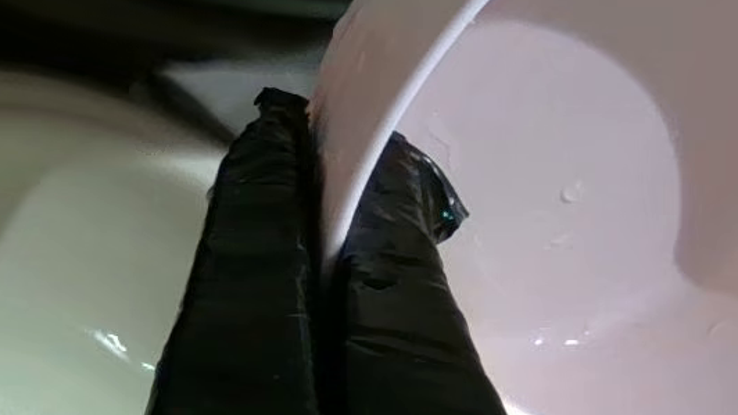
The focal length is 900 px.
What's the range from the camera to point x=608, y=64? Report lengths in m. 0.183 m
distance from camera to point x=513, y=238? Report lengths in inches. 7.6 in
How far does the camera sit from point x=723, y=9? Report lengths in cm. 18.0 cm
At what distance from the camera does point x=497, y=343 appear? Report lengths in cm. 20.5 cm
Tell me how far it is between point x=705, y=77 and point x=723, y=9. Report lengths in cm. 1.4 cm
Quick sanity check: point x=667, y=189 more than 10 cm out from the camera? yes
